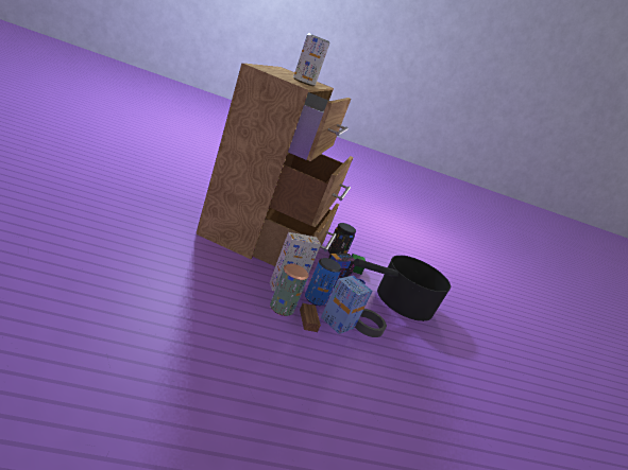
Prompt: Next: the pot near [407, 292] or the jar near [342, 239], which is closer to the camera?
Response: The pot

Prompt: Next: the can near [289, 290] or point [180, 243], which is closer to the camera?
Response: The can near [289, 290]

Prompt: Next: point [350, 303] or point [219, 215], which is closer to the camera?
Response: Point [350, 303]

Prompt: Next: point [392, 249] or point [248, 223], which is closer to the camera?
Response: Point [248, 223]

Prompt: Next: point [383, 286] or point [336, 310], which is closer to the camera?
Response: Point [336, 310]

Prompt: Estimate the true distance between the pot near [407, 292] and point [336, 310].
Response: 0.28 metres

